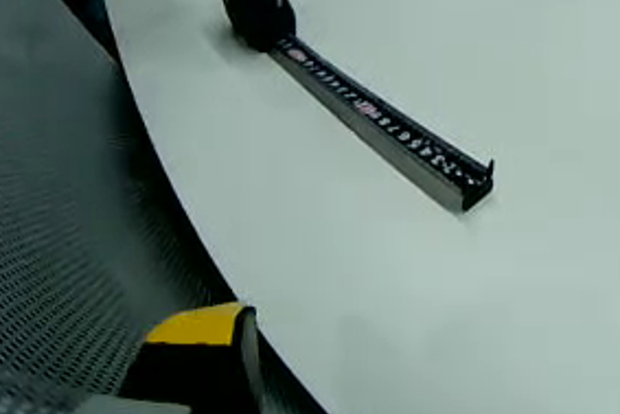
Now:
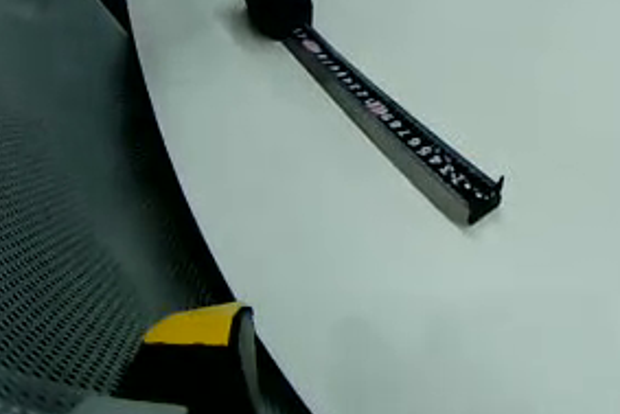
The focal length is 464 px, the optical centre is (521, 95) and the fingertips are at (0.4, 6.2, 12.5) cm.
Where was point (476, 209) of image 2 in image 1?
[469, 195]
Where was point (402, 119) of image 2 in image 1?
[390, 116]
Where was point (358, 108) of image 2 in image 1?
[347, 109]
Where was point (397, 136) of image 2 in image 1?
[387, 133]
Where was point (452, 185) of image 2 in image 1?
[444, 174]
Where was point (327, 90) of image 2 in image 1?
[315, 95]
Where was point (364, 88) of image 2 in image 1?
[352, 90]
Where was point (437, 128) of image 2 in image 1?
[425, 122]
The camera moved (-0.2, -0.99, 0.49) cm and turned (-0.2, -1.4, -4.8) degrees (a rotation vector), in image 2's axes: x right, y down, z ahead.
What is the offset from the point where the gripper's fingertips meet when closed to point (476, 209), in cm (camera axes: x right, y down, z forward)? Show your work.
In image 1: (469, 195)
Lens distortion: small
Without the rotation = (469, 195) rotated by (0.2, 1.4, 4.8) degrees = (472, 189)
Disparity in y = 189 - 209 = -20 px
Pixels from centre = 189 - 95 = 94 px
Depth = (focal length · move down - pixels from centre · move ahead) / disparity = (464 · (-0.99) - 94 · 0.49) / (-20) = (-459.36 - 46.06) / (-20) = -505.42 / (-20) = 25.3 cm
Right of the camera = (x - centre x) · depth / focal length = (476 - 521) · 25.3 / 464 = -2.5 cm
Down from the camera = (y - centre y) · depth / focal length = (209 - 95) · 25.3 / 464 = 6.2 cm
From the fingertips = (right, down, depth) - fingertips = (-2.5, 6.2, 25.3) - (0.4, 6.2, 12.5) = (-2.9, 0.0, 12.8) cm
Between the fingers? no
